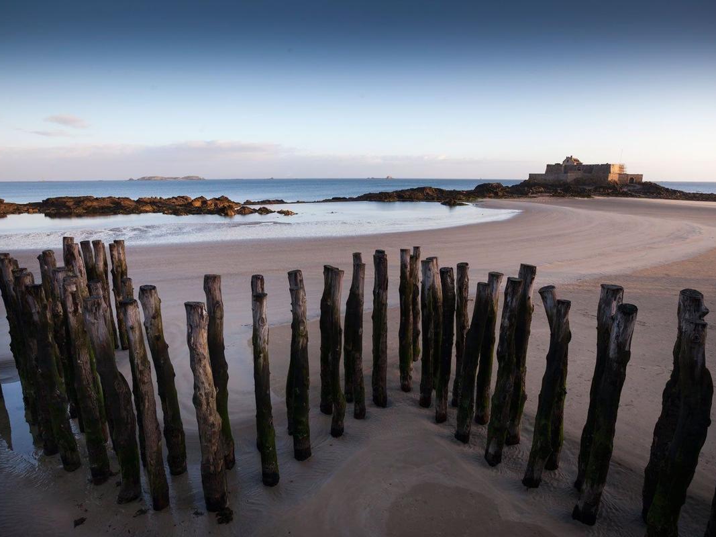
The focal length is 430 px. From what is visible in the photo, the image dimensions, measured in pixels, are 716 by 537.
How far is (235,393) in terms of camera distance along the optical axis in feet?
18.2

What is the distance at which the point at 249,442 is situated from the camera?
4566 millimetres

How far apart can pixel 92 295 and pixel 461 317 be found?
147 inches

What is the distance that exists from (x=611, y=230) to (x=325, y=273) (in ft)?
67.1

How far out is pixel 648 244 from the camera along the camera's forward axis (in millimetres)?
16333

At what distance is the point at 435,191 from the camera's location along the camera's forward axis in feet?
185

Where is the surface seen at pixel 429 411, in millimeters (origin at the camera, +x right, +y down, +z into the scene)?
(845, 1676, 5049)

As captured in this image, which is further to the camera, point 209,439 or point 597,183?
point 597,183

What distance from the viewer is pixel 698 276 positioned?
425 inches

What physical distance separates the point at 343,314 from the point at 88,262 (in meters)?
4.31

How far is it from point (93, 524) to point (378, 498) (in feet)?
7.65

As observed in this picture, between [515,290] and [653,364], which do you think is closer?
[515,290]

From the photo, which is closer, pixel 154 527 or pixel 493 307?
pixel 154 527

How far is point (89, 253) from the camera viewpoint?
21.4 ft

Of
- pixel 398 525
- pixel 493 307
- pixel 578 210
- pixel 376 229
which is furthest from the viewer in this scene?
pixel 578 210

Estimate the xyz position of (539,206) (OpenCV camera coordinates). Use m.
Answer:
(15.60, -5.32, 36.68)

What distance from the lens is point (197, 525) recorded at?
3518mm

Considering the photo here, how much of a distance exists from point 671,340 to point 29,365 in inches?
340

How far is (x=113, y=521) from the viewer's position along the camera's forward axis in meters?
3.58

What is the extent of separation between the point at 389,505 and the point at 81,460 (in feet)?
10.1

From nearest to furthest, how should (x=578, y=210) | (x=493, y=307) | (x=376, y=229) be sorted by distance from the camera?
(x=493, y=307) < (x=376, y=229) < (x=578, y=210)

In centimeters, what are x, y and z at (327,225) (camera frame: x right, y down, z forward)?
(-187, -269, 2678)

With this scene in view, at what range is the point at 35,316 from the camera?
4209 mm
